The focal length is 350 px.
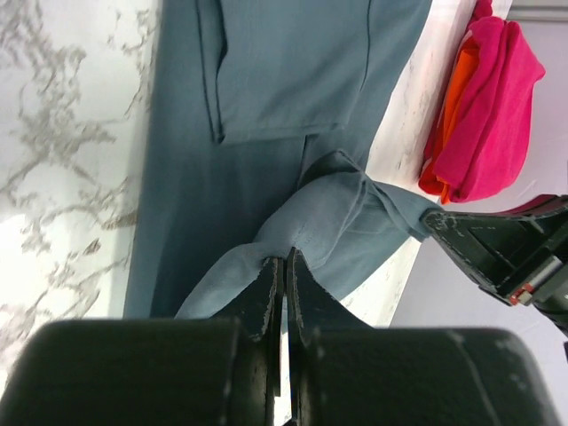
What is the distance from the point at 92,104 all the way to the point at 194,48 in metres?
0.053

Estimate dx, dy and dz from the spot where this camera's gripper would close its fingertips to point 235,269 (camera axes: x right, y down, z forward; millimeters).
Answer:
(-26, 9, 28)

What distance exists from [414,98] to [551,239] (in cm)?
21.4

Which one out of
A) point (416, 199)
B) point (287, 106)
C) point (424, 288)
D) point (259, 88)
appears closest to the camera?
point (259, 88)

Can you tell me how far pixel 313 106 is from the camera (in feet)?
0.756

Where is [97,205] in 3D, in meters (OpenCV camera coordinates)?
(-0.087, -0.004, 0.157)

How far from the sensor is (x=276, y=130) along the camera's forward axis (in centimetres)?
21.5

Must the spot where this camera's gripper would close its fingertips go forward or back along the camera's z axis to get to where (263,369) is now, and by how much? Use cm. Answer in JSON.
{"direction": "back", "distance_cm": 10.1}

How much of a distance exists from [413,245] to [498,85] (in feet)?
1.047

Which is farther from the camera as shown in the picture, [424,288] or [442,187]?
[424,288]

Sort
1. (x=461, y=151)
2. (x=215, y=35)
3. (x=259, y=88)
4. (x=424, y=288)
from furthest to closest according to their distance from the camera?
(x=424, y=288), (x=461, y=151), (x=259, y=88), (x=215, y=35)

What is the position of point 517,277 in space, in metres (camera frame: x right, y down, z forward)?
(0.181, 0.050, 0.273)

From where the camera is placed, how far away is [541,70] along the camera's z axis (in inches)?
20.95

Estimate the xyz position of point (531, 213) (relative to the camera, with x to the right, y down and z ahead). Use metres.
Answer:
(0.199, -0.001, 0.283)

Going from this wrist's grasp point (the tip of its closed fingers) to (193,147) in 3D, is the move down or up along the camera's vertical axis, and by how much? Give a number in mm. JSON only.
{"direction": "up", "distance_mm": 53}

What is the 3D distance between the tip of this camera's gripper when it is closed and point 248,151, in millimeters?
87

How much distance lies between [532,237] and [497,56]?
0.797 feet

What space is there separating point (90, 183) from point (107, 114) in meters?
0.031

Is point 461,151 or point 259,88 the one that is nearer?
point 259,88

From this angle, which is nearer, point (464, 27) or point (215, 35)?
point (215, 35)

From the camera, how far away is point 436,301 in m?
0.745

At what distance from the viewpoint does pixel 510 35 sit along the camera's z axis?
0.401 metres

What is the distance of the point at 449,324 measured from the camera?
0.731 meters

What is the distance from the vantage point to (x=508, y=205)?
2.174 feet

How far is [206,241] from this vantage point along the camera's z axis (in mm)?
212

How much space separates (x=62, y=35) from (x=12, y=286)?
3.97 inches

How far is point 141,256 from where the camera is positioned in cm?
18.3
